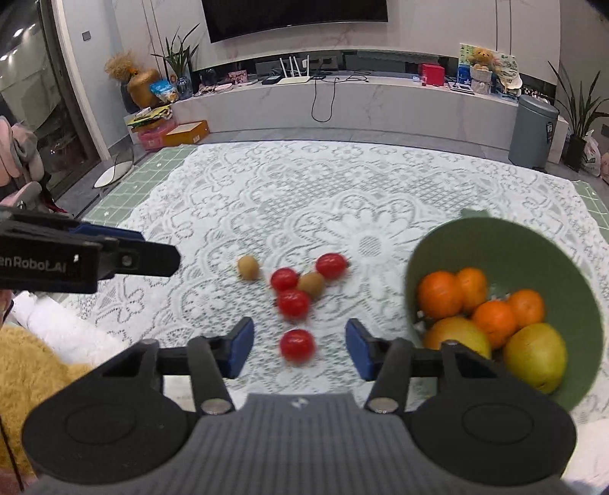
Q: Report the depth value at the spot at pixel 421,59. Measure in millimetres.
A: 1376 millimetres
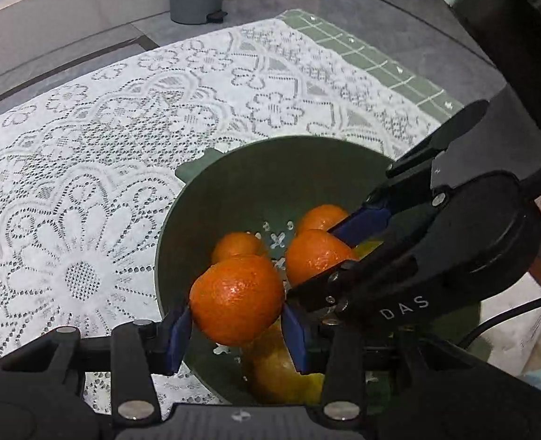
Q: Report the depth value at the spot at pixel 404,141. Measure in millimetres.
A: 385 millimetres
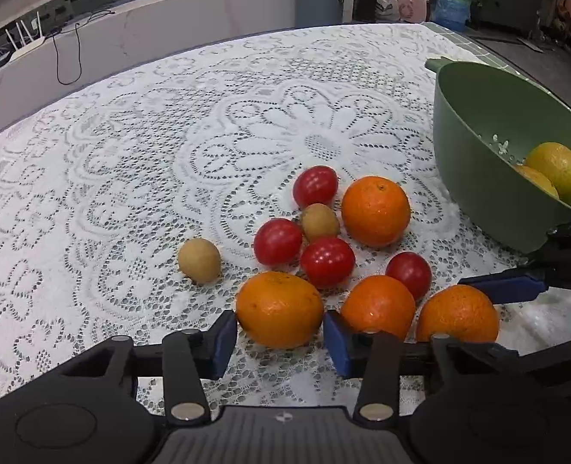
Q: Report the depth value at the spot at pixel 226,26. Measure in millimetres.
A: 1387 millimetres
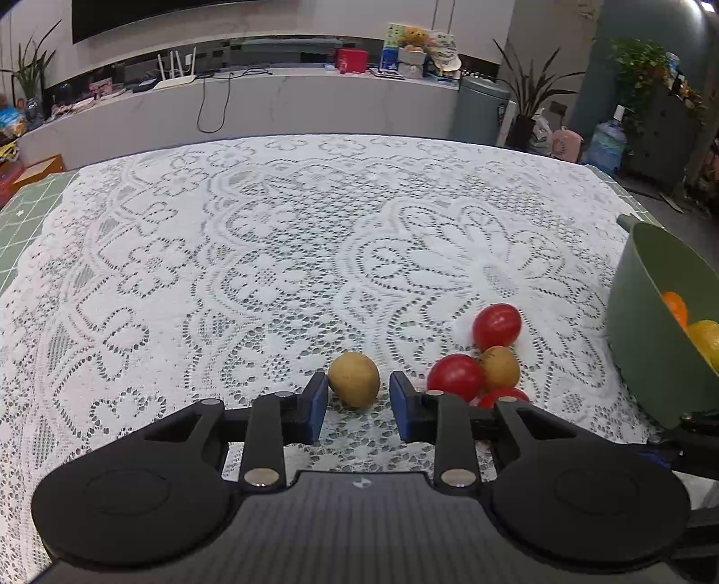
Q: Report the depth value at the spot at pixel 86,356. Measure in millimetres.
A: 160 millimetres
